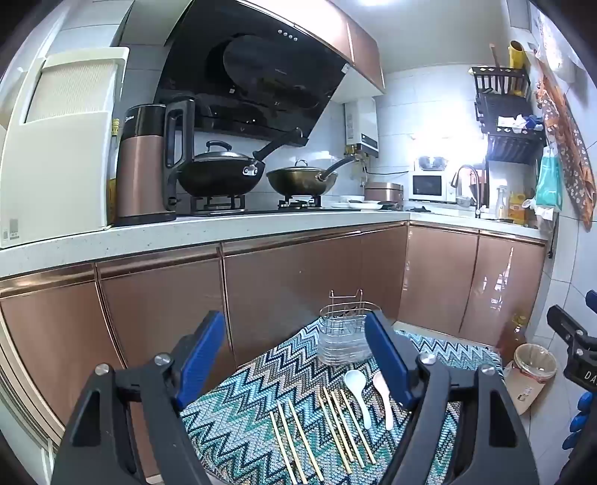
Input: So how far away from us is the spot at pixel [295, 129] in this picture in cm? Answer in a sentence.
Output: The estimated depth of the spot at pixel [295, 129] from the camera is 54.6 cm.
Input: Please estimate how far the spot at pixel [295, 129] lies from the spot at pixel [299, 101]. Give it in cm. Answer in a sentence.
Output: A straight line from the spot at pixel [295, 129] to the spot at pixel [299, 101] would be 59.4 cm long.
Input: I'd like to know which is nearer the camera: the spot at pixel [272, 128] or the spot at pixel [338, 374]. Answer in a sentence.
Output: Of the spot at pixel [272, 128] and the spot at pixel [338, 374], the lower depth value goes to the spot at pixel [338, 374].
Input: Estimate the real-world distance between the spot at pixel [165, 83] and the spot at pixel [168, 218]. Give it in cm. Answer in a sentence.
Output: From the spot at pixel [165, 83] to the spot at pixel [168, 218] it is 62.3 cm.
